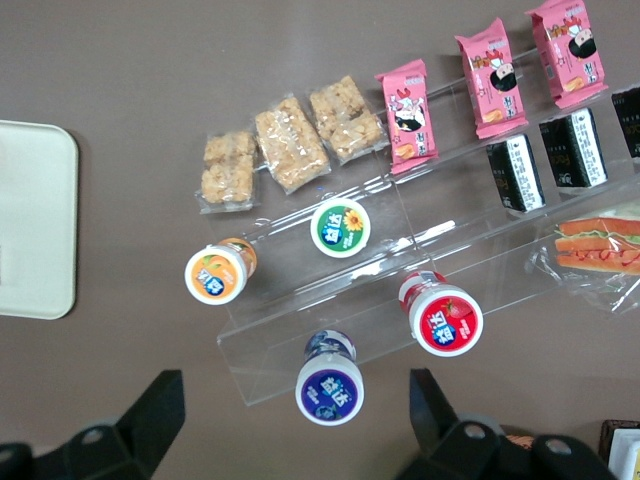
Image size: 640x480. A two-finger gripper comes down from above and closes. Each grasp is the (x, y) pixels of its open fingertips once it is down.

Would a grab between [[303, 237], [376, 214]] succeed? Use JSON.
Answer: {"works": true}

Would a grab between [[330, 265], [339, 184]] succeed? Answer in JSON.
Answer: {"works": true}

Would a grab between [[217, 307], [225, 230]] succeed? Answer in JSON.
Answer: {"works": true}

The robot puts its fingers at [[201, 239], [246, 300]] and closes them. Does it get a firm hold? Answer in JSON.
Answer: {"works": true}

